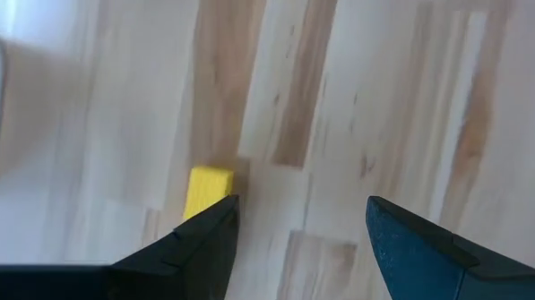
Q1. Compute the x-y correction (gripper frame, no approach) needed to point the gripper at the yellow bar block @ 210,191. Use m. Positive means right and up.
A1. (-0.054, -0.023)

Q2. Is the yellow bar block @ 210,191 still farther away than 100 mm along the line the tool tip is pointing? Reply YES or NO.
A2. NO

